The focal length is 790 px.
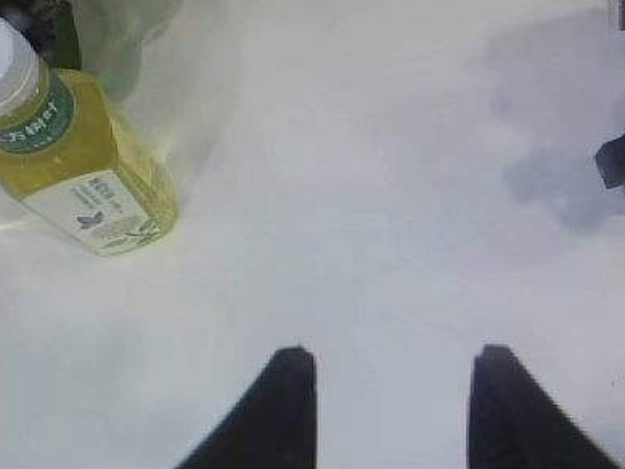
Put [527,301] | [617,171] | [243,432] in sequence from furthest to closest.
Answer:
[527,301]
[617,171]
[243,432]

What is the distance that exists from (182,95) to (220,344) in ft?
0.555

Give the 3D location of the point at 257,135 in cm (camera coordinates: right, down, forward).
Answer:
(-3.6, -6.5, 52.1)

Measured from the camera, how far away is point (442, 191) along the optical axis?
500 millimetres

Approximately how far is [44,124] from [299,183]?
0.188 metres

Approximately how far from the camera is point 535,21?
0.527 meters

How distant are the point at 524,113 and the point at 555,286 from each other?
0.117 meters

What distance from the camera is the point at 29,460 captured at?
0.479 metres

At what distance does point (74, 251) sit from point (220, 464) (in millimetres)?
445

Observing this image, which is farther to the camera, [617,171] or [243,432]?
[617,171]

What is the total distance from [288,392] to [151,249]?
1.363ft

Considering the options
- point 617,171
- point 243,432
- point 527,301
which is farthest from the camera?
point 527,301

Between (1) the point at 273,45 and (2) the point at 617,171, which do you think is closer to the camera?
(2) the point at 617,171

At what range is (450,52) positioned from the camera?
52.6 centimetres

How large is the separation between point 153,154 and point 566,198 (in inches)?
10.55

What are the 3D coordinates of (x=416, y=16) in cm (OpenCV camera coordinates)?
(7.2, -15.0, 53.5)

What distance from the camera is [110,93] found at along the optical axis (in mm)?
511

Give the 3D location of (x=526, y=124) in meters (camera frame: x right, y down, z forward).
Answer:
(0.140, -0.072, 0.507)

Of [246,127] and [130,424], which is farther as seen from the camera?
[246,127]

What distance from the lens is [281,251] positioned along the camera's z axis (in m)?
0.499

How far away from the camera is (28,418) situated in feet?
1.592

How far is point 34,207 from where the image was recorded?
406 millimetres

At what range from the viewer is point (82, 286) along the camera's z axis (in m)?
0.504
